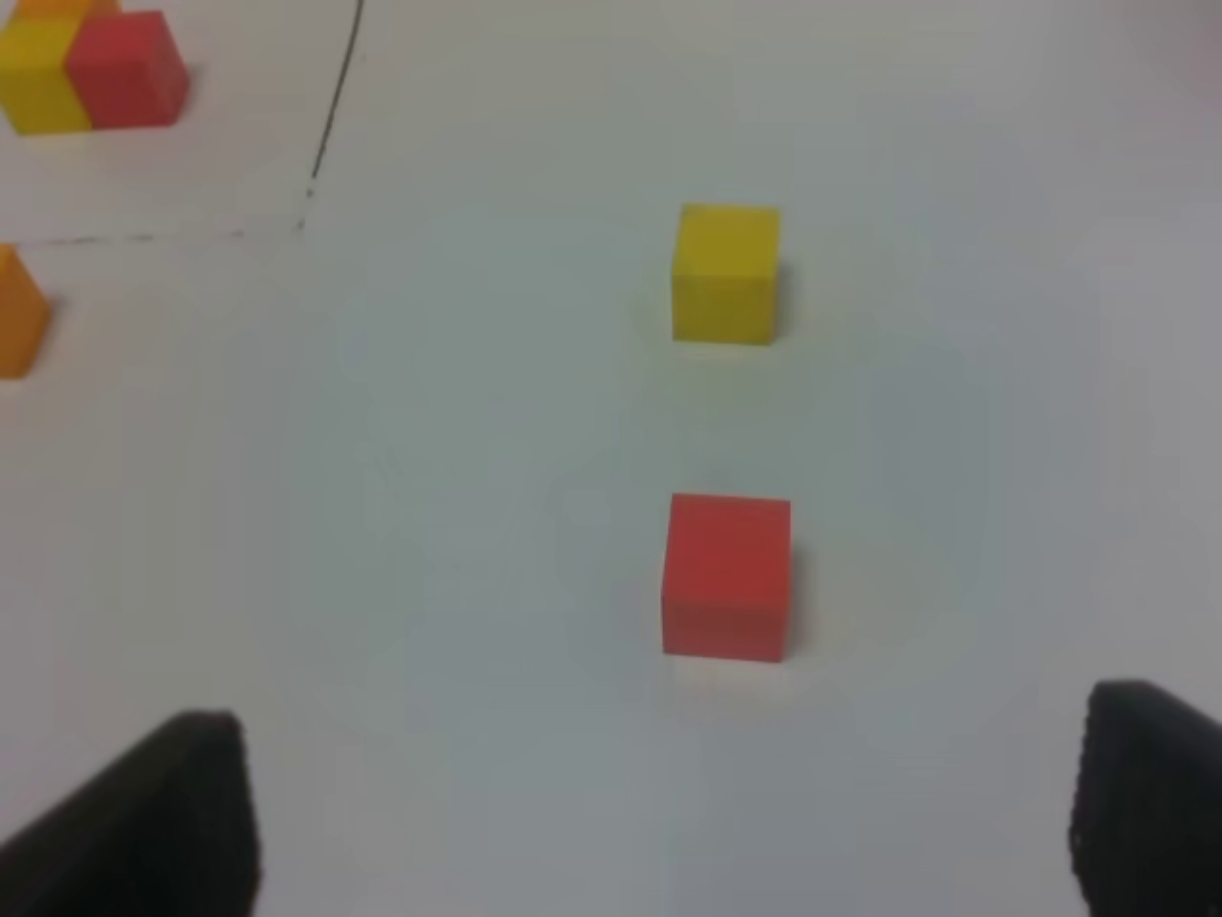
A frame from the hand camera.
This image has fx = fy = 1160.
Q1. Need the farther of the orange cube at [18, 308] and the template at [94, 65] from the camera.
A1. The template lies farther out.

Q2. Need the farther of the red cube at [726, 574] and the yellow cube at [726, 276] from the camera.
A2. The yellow cube lies farther out.

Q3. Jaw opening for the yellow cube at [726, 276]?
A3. Around 4.1 centimeters across.

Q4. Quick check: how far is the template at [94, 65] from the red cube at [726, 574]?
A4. I'd say 41.1 centimeters.

